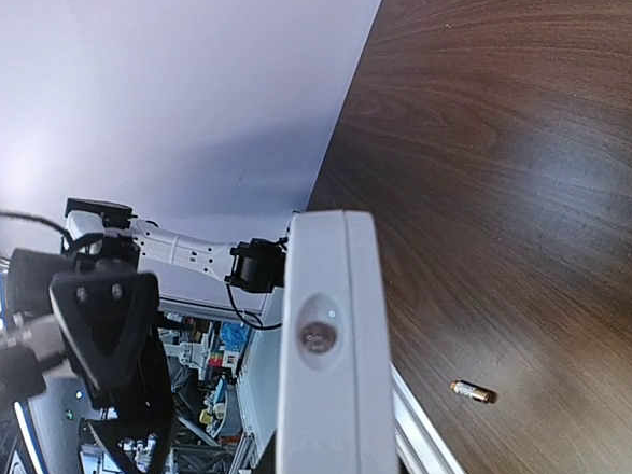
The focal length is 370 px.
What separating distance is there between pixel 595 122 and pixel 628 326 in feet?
0.506

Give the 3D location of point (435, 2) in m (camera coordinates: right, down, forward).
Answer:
(0.177, -0.350, 0.448)

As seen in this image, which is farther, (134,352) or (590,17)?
(590,17)

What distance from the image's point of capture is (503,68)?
12.41 inches

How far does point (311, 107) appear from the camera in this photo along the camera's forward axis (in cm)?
73.6

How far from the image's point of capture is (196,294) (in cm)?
84.0

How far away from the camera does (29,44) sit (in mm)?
520

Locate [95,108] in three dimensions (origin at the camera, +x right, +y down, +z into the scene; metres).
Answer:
(-0.450, -0.261, 0.620)

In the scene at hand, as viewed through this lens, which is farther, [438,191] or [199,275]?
[199,275]

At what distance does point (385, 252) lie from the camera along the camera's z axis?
467 millimetres

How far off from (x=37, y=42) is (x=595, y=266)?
0.936 meters

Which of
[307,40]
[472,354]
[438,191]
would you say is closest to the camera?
[472,354]

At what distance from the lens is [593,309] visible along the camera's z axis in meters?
0.199

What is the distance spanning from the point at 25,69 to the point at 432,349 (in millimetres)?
881

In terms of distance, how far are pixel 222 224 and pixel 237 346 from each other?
1.377 feet

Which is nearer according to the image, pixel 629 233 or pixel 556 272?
pixel 629 233

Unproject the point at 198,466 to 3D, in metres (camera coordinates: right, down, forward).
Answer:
(-1.094, 2.123, 2.803)

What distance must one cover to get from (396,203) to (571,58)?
0.909 ft

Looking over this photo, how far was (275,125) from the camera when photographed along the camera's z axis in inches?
28.90

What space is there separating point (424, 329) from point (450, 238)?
0.098 m

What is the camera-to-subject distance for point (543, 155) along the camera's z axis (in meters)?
0.263

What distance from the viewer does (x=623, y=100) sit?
190mm

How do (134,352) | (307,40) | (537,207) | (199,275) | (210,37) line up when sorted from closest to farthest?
(134,352) → (537,207) → (210,37) → (307,40) → (199,275)
